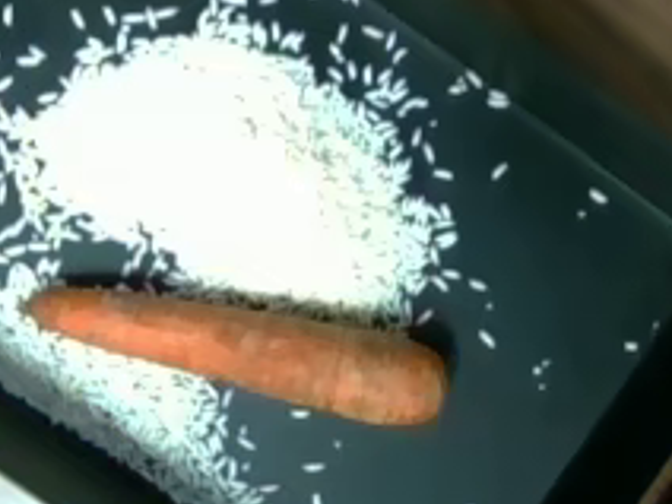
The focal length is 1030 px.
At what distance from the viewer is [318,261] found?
329 mm

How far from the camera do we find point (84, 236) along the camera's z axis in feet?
1.075

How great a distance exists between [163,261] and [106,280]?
0.019 meters

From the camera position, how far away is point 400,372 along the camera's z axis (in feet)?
1.013

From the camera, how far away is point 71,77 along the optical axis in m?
0.327

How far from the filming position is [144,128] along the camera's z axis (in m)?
0.327

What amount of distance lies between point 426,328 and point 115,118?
0.119m

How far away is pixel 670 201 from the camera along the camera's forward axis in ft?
1.067

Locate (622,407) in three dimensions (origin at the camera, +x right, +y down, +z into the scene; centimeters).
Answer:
(9.4, 5.0, 33.3)

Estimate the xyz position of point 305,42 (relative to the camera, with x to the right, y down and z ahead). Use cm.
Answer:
(-0.9, -6.7, 32.9)

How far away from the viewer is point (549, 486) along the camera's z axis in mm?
336

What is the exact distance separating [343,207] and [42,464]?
0.390 feet

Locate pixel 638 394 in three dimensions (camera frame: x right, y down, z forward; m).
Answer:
(0.099, 0.046, 0.332)

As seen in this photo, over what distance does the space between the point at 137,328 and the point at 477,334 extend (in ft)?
0.350

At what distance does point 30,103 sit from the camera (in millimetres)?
326

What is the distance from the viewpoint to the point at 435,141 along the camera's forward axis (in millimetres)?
331

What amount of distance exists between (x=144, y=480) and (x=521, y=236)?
143 mm

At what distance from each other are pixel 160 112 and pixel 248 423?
0.335 ft
